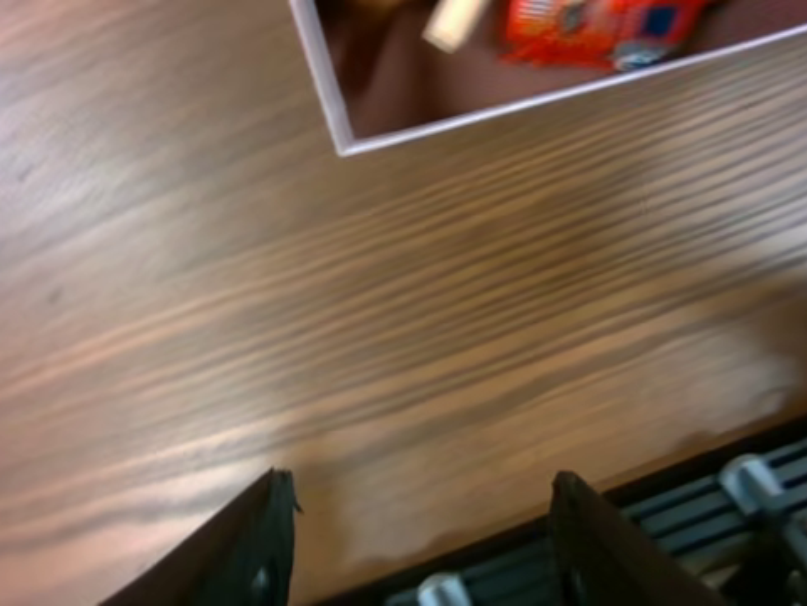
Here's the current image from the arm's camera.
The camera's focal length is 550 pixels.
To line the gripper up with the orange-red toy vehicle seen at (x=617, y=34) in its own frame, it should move 8 cm to the right and 7 cm up.
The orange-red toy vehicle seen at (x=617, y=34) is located 22 cm from the end effector's fingertips.
